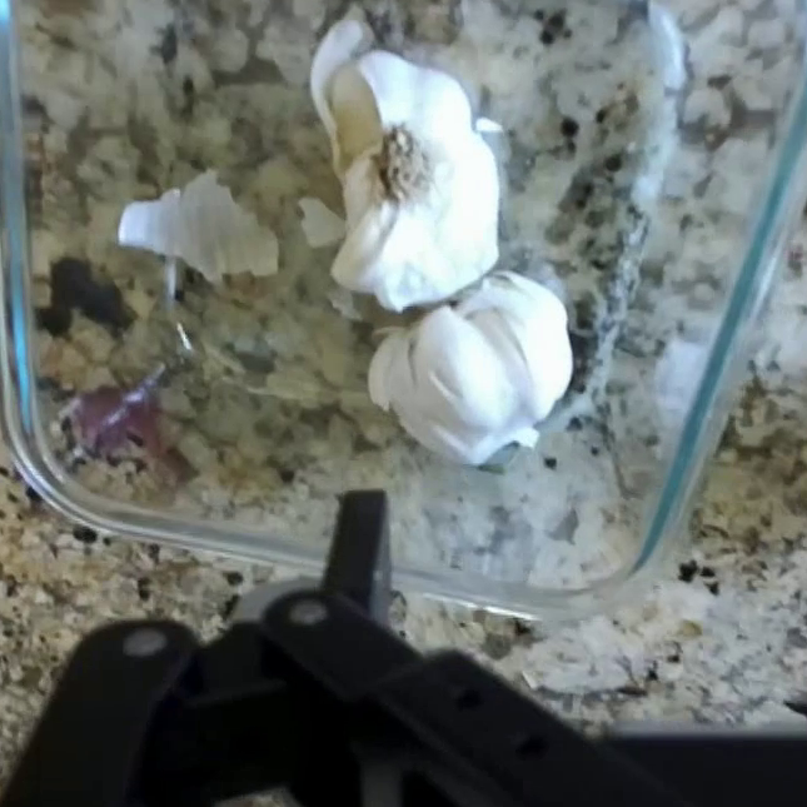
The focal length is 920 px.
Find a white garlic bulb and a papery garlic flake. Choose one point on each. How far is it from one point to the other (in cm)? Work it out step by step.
White garlic bulb: pixel (471, 373), depth ≈ 22.1 cm
Papery garlic flake: pixel (193, 227), depth ≈ 24.8 cm
Offset across the image ≈ 8.6 cm
Depth offset = 24.8 - 22.1 = 2.7 cm
Straight-line distance = √(offset across the image² + depth offset²) = √(8.6² + 2.7²) = 9.0 cm
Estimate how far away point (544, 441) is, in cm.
27.5
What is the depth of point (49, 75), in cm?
24.0
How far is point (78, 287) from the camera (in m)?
0.27
